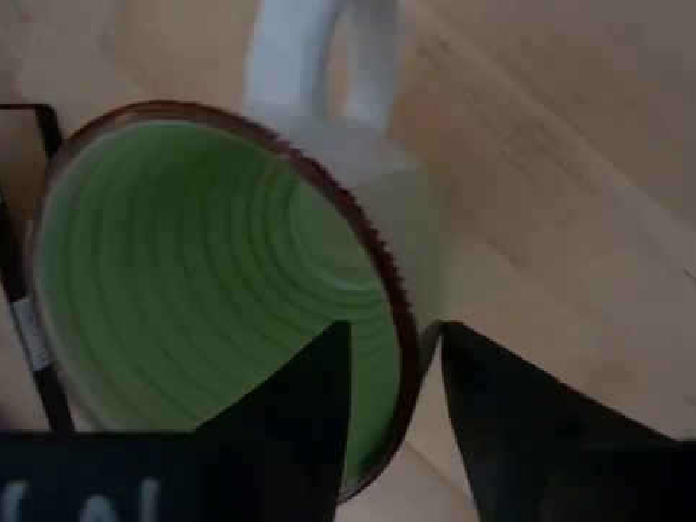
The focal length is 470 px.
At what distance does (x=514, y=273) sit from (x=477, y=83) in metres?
0.070

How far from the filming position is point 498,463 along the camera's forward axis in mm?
74

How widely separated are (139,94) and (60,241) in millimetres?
128

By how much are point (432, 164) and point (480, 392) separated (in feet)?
0.367

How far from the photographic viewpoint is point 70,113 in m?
0.225

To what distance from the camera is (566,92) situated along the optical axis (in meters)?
0.154

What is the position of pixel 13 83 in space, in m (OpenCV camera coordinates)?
(-0.162, -0.086, 0.231)

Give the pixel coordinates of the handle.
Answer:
(322,58)

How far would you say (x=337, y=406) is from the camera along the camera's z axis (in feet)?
0.263

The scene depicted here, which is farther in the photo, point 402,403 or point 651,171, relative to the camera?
point 651,171

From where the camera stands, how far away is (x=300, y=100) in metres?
0.098

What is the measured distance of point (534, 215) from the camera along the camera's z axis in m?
0.169

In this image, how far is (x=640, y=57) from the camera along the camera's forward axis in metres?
0.145

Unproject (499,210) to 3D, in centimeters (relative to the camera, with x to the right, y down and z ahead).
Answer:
(5.6, -1.8, 17.2)

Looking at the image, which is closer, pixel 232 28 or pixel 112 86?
pixel 232 28

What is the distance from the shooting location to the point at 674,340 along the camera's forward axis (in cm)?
16.4

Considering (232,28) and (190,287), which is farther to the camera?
(232,28)
